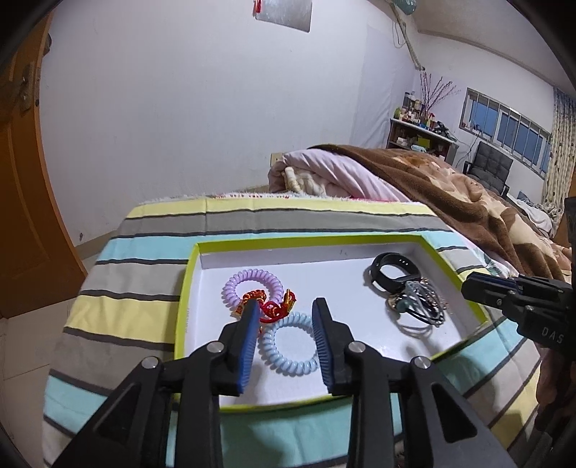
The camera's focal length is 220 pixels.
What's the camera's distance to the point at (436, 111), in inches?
68.4 in
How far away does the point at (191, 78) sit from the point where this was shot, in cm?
77.2 cm
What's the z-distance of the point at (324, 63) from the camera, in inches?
43.7 in
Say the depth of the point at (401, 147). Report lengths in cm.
197.7 cm
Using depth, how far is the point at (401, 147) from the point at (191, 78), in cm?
210.9 cm
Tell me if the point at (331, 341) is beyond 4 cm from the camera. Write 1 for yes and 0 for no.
1
